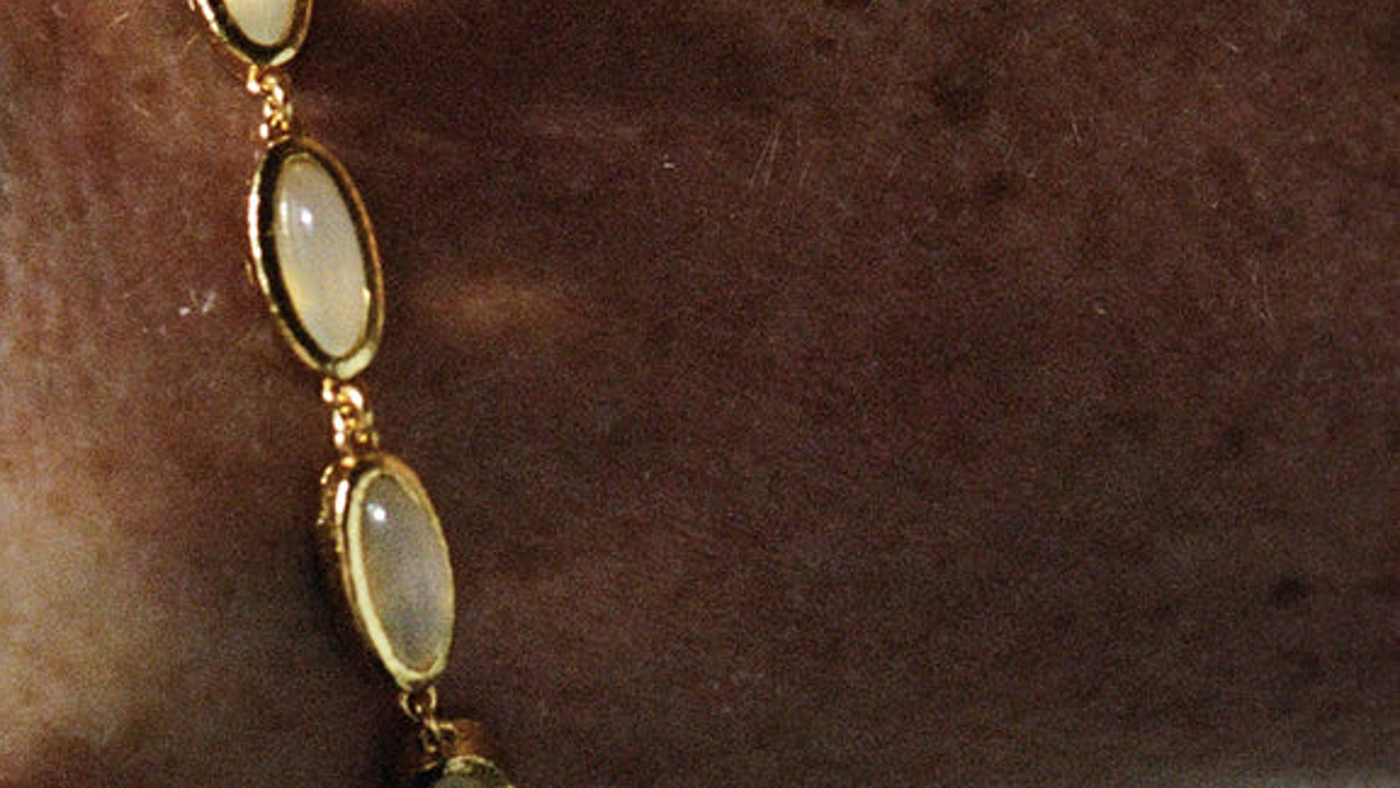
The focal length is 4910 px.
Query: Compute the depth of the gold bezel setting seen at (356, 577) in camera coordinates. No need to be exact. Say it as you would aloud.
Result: twenty-two centimetres
